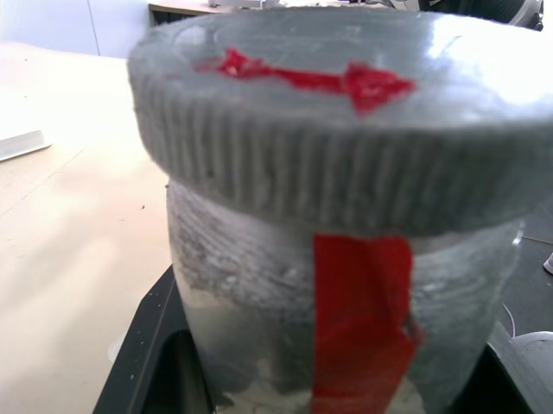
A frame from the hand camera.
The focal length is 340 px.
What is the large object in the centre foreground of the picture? It is a cylindrical container with a ridged grey screw cap.
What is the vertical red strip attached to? The side of the container
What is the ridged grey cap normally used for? Closing a container
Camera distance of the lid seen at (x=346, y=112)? approx. 4.8 cm
